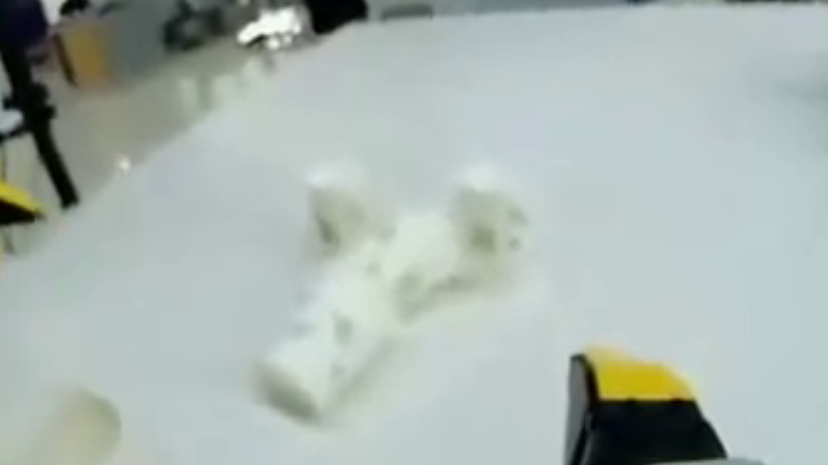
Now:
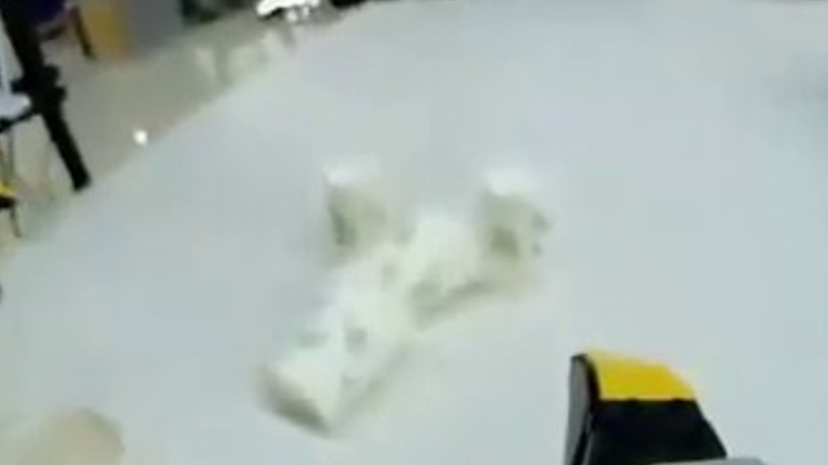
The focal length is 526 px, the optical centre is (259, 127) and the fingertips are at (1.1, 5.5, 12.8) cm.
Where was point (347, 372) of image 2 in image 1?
[336, 361]
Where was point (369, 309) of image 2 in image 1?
[355, 304]
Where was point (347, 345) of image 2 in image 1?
[335, 335]
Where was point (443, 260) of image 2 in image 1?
[425, 257]
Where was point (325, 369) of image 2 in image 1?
[315, 358]
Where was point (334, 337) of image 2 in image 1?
[323, 328]
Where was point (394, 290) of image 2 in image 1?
[378, 286]
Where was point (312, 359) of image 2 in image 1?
[303, 349]
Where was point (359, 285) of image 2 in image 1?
[344, 282]
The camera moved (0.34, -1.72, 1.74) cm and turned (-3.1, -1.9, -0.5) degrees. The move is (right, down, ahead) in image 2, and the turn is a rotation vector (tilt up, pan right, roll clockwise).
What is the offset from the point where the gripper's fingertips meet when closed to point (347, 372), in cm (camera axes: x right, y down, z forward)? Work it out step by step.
Same point in image 1: (336, 361)
Lens distortion: too large to triangulate
Estimated depth ≈ 26.7 cm
Right of the camera ≈ 4.9 cm
Down from the camera ≈ 13.6 cm
From the fingertips = (right, down, depth) - fingertips = (4.9, 13.6, 26.7) - (1.1, 5.5, 12.8) = (3.8, 8.1, 13.9) cm
Between the fingers? no
